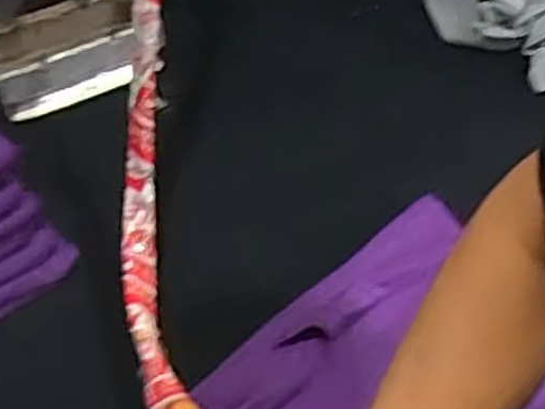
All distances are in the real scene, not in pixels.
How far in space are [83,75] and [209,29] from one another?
27.3 centimetres

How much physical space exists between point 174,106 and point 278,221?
0.653 ft

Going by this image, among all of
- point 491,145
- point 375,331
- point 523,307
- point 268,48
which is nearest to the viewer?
point 523,307

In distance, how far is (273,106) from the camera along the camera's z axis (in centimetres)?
117.2

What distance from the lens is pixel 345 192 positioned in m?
1.060

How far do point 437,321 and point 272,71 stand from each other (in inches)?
32.57

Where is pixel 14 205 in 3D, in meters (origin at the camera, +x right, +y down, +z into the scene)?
(-0.238, 0.000, 0.790)

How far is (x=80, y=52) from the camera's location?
3.344ft

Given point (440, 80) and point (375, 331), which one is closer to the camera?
point (375, 331)

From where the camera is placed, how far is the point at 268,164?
1088 millimetres

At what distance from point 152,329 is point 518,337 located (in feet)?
1.215

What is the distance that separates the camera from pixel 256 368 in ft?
2.315

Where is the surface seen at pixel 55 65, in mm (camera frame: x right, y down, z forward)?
(-260, -169, 1012)

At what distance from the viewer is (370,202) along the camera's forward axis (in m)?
1.062

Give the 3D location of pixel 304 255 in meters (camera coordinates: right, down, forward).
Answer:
(0.042, 0.065, 1.066)

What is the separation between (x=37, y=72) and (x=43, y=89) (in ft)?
0.085

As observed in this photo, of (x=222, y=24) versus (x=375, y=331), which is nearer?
(x=375, y=331)

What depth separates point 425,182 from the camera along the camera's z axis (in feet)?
3.510

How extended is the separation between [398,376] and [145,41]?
43.7 centimetres

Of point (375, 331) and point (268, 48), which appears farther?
point (268, 48)

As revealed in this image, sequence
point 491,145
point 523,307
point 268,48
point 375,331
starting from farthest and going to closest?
point 268,48, point 491,145, point 375,331, point 523,307

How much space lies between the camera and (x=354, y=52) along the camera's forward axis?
1.222 m

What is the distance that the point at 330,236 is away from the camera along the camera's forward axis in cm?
107.2
